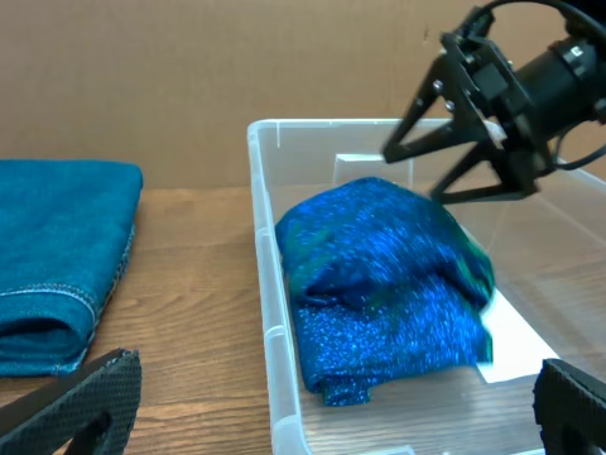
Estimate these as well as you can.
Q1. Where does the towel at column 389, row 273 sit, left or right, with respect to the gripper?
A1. right

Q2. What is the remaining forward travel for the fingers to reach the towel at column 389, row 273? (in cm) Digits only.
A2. 16.9

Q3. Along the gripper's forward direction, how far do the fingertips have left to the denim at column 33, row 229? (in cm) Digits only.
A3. 25.9

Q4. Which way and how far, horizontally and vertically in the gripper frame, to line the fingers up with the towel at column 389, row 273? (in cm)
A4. 3.7 to the right, 8.0 down

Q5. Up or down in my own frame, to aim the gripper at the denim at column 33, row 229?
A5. down

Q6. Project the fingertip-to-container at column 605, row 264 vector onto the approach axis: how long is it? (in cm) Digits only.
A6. 21.7

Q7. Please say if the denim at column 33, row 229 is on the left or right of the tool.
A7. left

